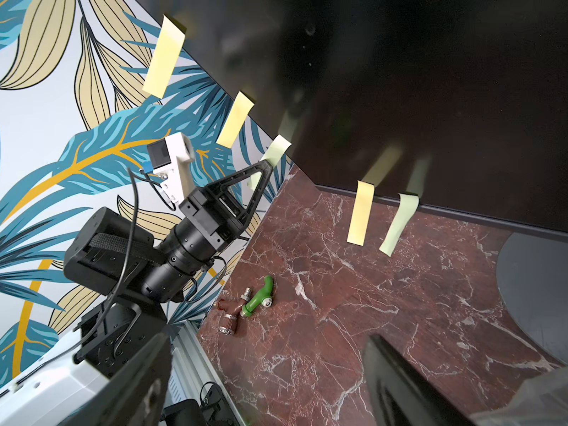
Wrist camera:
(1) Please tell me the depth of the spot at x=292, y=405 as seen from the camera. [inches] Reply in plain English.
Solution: From the lens, the spot at x=292, y=405 is about 16.9 in away.
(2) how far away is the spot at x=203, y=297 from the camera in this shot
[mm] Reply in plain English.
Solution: The camera sees the spot at x=203, y=297 at a depth of 709 mm.
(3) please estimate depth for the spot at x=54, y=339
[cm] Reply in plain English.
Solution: Measured from the camera, the spot at x=54, y=339 is 48.4 cm away.
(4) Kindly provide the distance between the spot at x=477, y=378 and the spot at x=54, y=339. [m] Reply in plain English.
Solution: The distance separating the spot at x=477, y=378 and the spot at x=54, y=339 is roughly 0.764 m.
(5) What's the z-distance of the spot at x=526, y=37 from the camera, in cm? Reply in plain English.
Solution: In camera coordinates, the spot at x=526, y=37 has a depth of 10.3 cm.
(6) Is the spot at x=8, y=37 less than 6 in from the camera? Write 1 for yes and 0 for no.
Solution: 0
